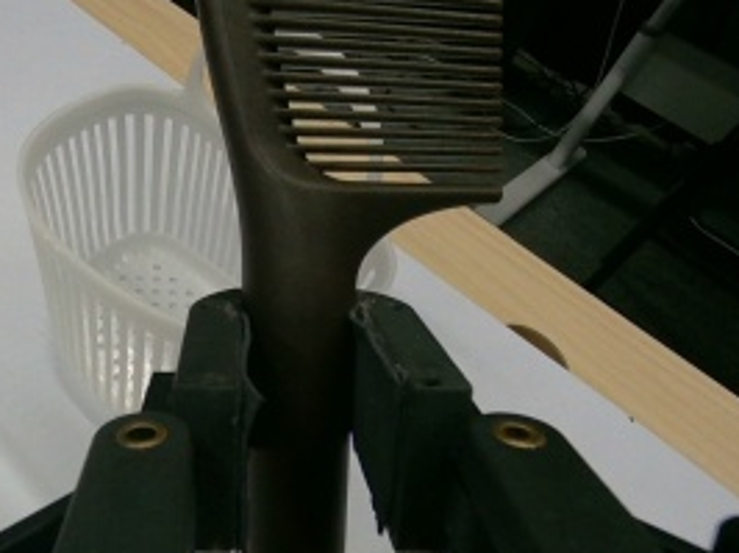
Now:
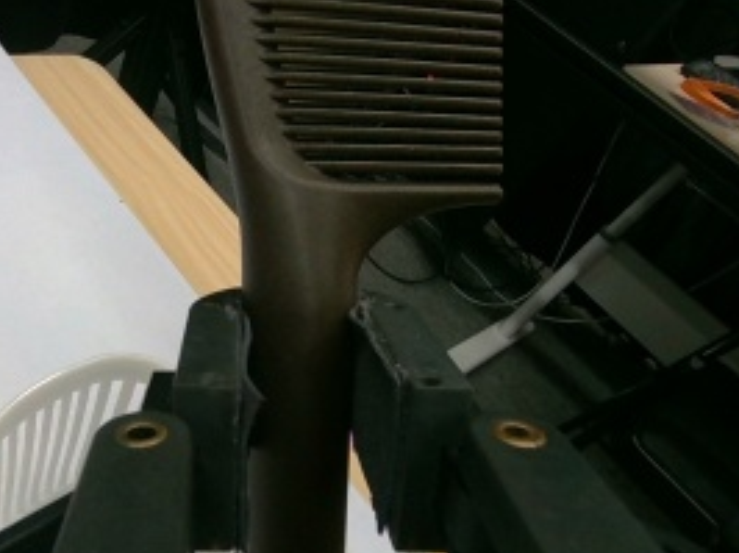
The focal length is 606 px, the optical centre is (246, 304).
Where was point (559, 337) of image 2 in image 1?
[614, 158]
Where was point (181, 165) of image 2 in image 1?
[177, 12]
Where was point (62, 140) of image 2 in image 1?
[61, 2]
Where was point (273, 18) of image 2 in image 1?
moved
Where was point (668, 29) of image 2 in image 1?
out of view
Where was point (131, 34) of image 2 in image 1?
out of view
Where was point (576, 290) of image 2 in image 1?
[623, 101]
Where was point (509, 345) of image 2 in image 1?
[561, 176]
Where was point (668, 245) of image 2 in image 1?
[721, 27]
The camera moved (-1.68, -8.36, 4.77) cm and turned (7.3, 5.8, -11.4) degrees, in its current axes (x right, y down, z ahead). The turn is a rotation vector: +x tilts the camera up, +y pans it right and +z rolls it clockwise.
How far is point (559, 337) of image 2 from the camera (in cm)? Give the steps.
In image 1: (614, 158)
Lens distortion: small
Corrected for the turn = (614, 158) rotated by (-7.3, -5.8, 11.4) degrees = (543, 307)
Disparity in y = 307 − 337 = -30 px
Pixels from centre = 307 − 304 = 3 px
Depth = (focal length × move down − pixels from centre × move ahead) / disparity = (606 × (-8.36) − 3 × 4.77) / (-30) = (-5066.16 − 14.31) / (-30) = -5080.47 / (-30) = 169.3 cm
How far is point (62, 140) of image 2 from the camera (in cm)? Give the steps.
In image 1: (61, 2)
Lens distortion: small
Corrected for the turn = (61, 2) rotated by (-7.3, -5.8, 11.4) degrees = (60, 50)
Disparity in y = 50 − 140 = -90 px
Pixels from centre = 50 − 304 = -254 px
Depth = (focal length × move down − pixels from centre × move ahead) / disparity = (606 × (-8.36) − (-254) × 4.77) / (-90) = (-5066.16 − (-1211.58)) / (-90) = -3854.58 / (-90) = 42.8 cm
